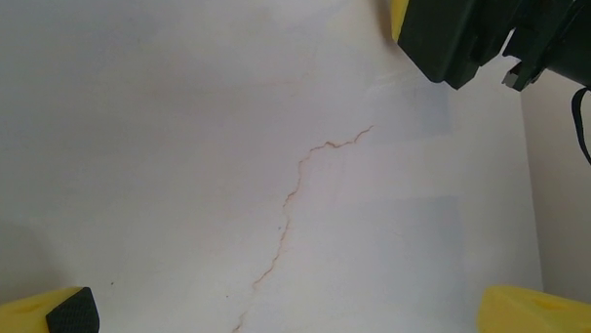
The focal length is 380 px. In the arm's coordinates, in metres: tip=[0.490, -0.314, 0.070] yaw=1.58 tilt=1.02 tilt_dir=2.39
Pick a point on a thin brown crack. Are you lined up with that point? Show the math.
Thin brown crack: at (328, 144)
Going straight down, the gripper lands at: (180, 292)
Error right in the picture ≈ 0.080 m
Error up in the picture ≈ 0.063 m
Picture right, in the arm's axes = (cos(yaw), sin(yaw)) = (cos(1.58), sin(1.58)) = (-0.009, 1.000)
Picture up, in the arm's axes = (-sin(yaw), cos(yaw)) = (-1.000, -0.009)
Move = error right × picture right + error up × picture up = 0.080 × (-0.009, 1.000) + 0.063 × (-1.000, -0.009) = (-0.064, 0.079) m
Target = tip + move = (0.490, -0.314) + (-0.064, 0.079) = (0.426, -0.235) m
Distance to move = √((-0.064)² + 0.079²) = 0.102 m
Lined up (within 0.02 m)? 0.102 ≥ 0.02, so no
